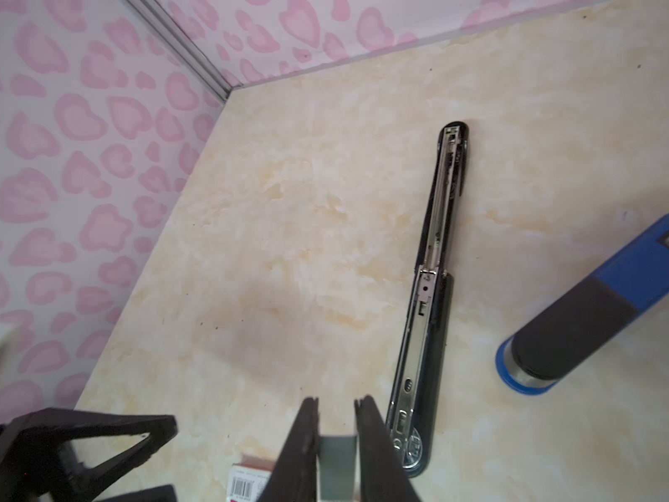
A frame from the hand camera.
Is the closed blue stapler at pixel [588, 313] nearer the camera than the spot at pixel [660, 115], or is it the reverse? Going with the closed blue stapler at pixel [588, 313].
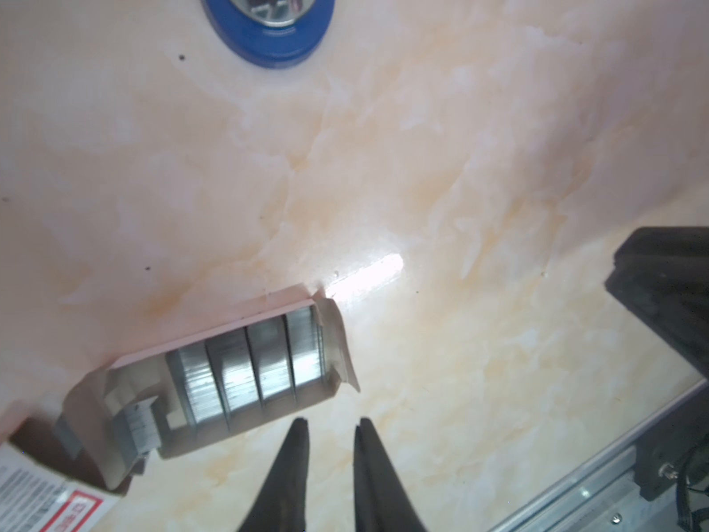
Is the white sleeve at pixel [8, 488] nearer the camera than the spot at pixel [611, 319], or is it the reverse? Going with the white sleeve at pixel [8, 488].
